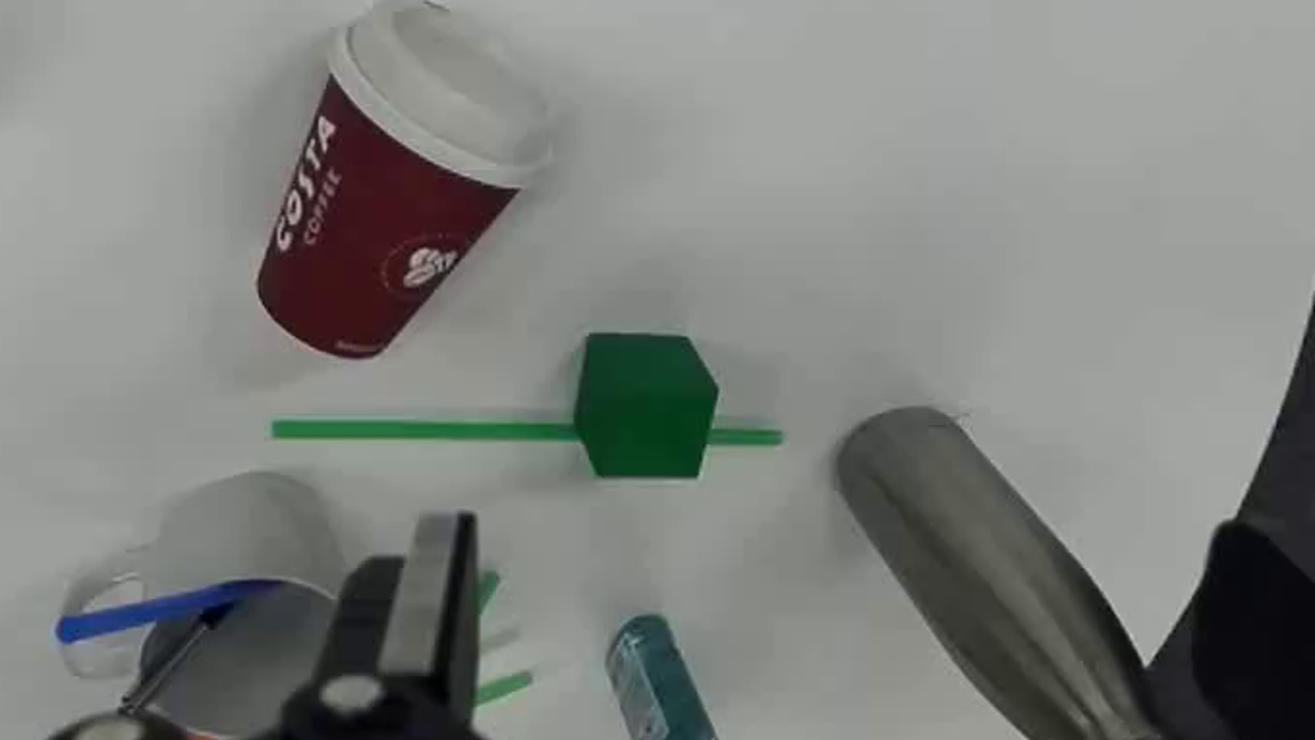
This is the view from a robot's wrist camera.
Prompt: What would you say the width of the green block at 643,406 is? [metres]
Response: Approx. 0.063 m

